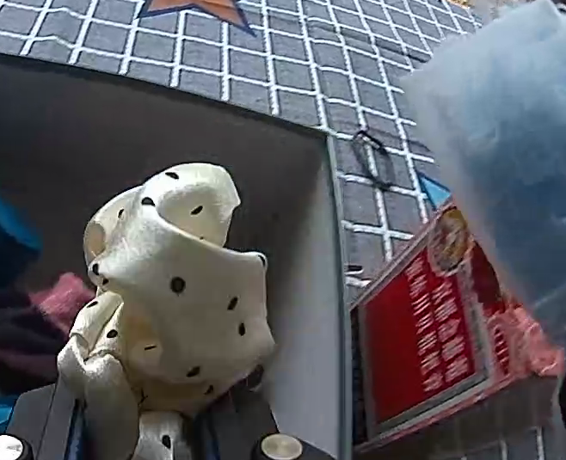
Q: If I'm looking through this camera, how far away is the spot at (75, 116)? In inches, please. Number only.
A: 8.9
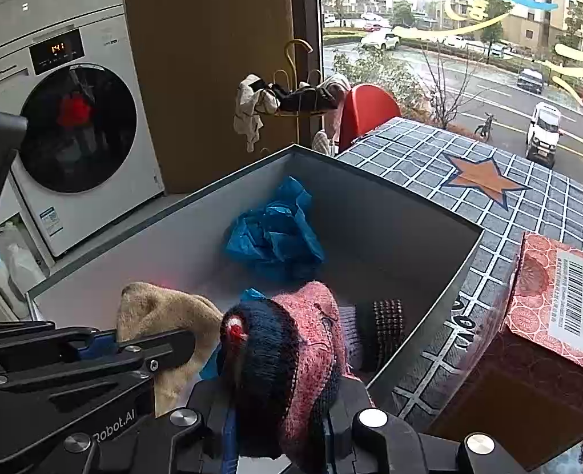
Q: If I'm looking through this camera, how far away is the spot at (300, 11)? In inches, please. Number only.
A: 42.9
